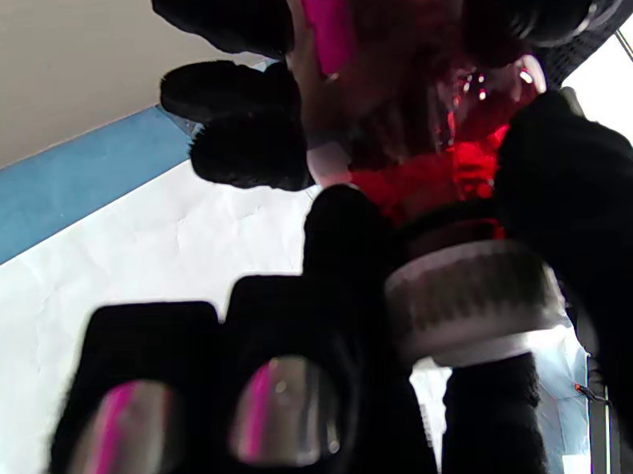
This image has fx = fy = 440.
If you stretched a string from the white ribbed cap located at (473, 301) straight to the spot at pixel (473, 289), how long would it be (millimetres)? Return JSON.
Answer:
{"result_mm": 2}
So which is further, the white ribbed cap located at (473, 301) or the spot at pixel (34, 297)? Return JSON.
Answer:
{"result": "spot at pixel (34, 297)"}
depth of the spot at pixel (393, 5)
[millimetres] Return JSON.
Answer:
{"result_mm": 97}
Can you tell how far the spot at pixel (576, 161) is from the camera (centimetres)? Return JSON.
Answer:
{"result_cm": 7.0}
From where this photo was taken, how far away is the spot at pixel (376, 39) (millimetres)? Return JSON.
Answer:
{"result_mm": 99}
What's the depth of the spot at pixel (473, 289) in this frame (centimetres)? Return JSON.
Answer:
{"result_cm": 8.1}
